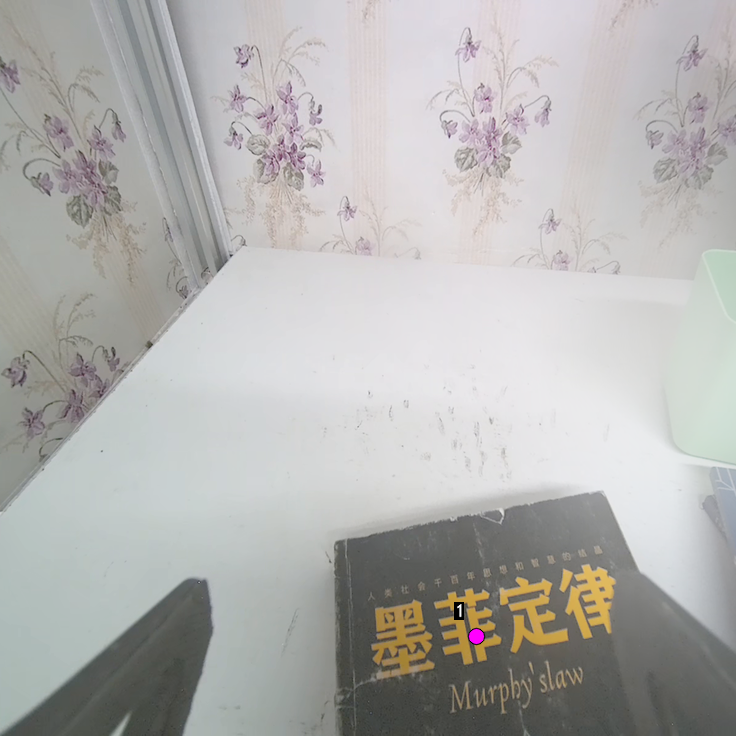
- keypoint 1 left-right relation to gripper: Right.
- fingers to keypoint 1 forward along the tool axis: 5 centimetres.
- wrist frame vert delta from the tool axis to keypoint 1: 10 centimetres down.
